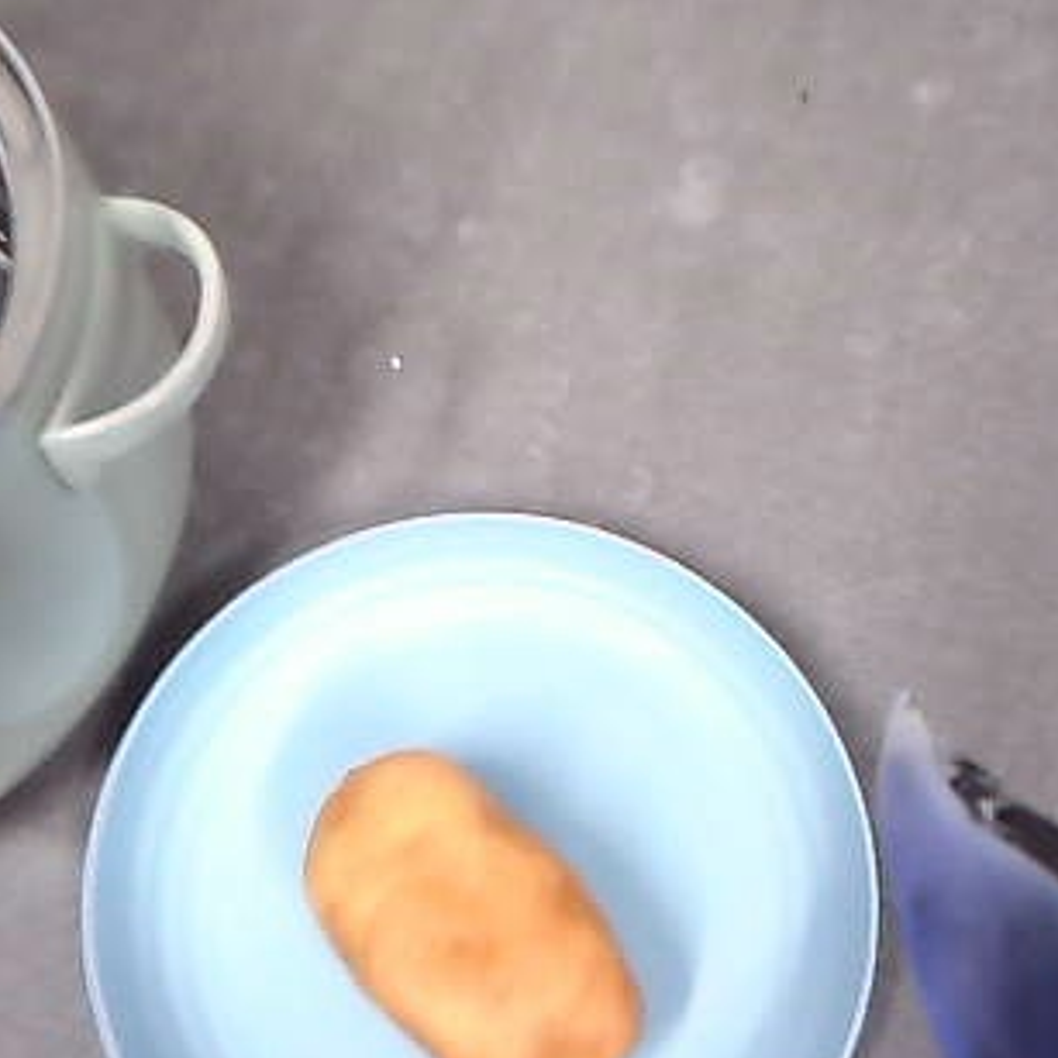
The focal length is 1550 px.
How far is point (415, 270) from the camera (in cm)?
51.4
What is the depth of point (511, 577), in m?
0.437
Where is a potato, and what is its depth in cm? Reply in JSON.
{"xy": [473, 925], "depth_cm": 35.4}
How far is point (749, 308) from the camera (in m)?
0.490
